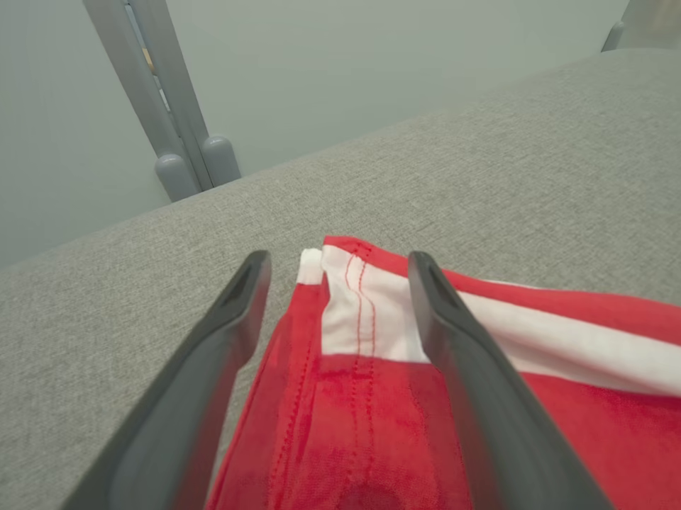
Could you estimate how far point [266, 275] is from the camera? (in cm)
9.8cm.
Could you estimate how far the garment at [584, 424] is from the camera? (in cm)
10.3cm.
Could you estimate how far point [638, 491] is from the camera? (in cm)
9.1cm.
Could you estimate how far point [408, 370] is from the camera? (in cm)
11.7cm.
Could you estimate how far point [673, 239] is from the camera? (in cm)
16.8cm.
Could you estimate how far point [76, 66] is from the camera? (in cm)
33.4cm.
